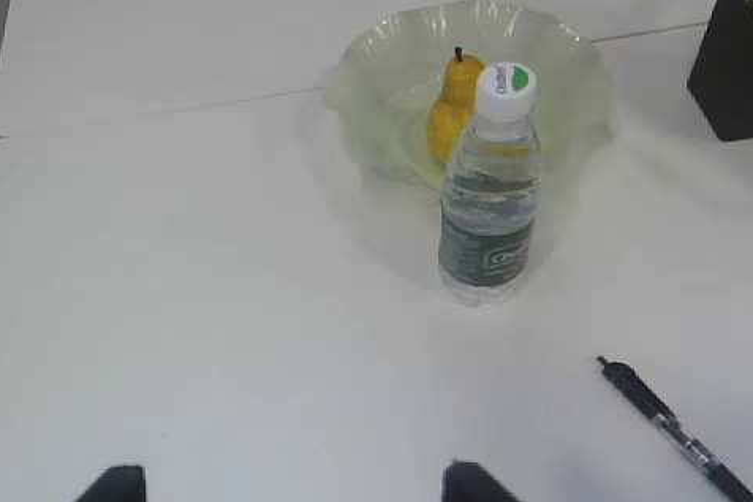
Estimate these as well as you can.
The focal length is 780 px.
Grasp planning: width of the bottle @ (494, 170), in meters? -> Somewhere near 0.055 meters.
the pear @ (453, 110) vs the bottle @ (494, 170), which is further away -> My answer is the pear.
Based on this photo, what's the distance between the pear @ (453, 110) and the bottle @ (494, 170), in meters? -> Around 0.153 meters.
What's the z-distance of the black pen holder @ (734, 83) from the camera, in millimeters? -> Maybe 580 millimeters.
